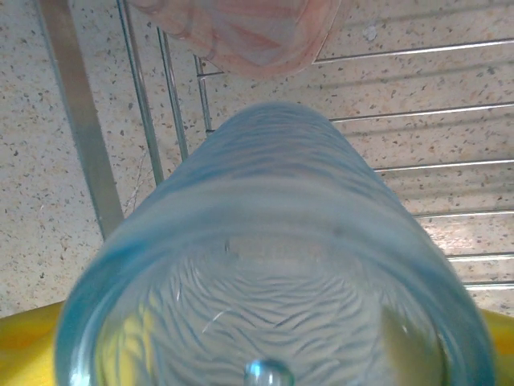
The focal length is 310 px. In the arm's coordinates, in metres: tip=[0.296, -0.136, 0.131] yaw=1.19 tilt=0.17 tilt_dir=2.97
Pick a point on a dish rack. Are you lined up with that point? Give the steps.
Dish rack: at (54, 11)
Where the gripper would land: (269, 189)
Error right in the picture: about -0.128 m
Error up in the picture: about 0.108 m
Picture right, in the arm's axes = (cos(yaw), sin(yaw)) = (cos(1.19), sin(1.19)) = (0.372, 0.928)
Picture up, in the arm's axes = (-sin(yaw), cos(yaw)) = (-0.928, 0.372)
Move = error right * picture right + error up * picture up = -0.128 * (0.372, 0.928) + 0.108 * (-0.928, 0.372) = (-0.148, -0.079) m
New position = tip + move = (0.296, -0.136) + (-0.148, -0.079) = (0.148, -0.215) m
Distance to move = sqrt((-0.148)^2 + (-0.079)^2) = 0.168 m
Lined up (within 0.02 m)? 0.168 >= 0.02, so no
